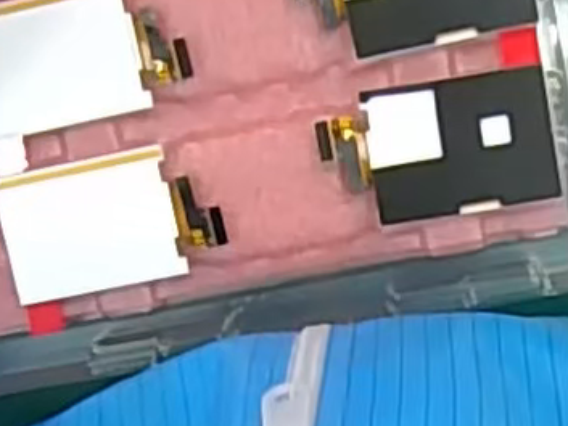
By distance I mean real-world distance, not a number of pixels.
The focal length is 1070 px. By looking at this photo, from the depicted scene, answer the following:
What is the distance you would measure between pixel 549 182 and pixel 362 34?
0.060m

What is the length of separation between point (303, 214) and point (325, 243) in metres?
0.010

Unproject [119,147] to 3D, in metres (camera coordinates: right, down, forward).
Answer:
(-0.044, -0.018, 0.284)

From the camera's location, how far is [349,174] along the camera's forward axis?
0.912 feet

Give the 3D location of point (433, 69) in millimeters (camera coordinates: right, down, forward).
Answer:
(38, -37, 275)

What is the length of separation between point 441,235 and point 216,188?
60 mm

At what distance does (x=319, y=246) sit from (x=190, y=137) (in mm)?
45

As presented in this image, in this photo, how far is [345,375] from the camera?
23.0 centimetres

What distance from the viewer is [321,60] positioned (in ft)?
0.909

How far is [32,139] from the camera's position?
0.929ft

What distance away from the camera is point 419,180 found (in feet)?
0.900

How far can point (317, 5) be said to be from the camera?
270mm

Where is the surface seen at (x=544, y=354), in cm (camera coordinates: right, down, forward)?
(6.1, 3.3, 25.3)

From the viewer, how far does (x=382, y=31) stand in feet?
0.883

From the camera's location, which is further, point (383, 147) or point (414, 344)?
point (383, 147)

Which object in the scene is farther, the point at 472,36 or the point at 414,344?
the point at 472,36

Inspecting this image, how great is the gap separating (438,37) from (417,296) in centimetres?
7.2

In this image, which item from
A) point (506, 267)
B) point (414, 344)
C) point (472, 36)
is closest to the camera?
point (414, 344)

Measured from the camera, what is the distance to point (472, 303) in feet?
0.947

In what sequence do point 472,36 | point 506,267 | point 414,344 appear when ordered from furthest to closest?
point 506,267 → point 472,36 → point 414,344

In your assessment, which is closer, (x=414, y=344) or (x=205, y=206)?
(x=414, y=344)

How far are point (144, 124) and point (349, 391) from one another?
9.9 centimetres

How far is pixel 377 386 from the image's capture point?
0.225 m
